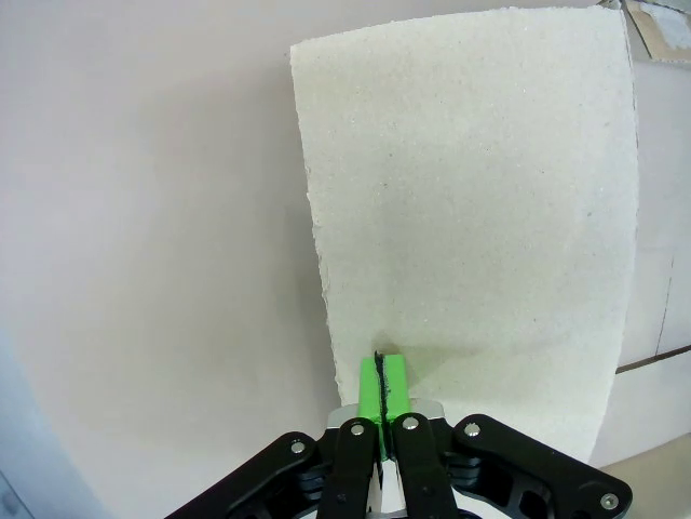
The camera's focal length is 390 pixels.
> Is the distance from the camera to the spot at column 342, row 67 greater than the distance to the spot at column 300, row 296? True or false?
False.
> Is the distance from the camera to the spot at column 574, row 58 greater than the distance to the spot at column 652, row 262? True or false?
False.
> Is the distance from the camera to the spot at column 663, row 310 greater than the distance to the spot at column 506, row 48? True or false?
True.
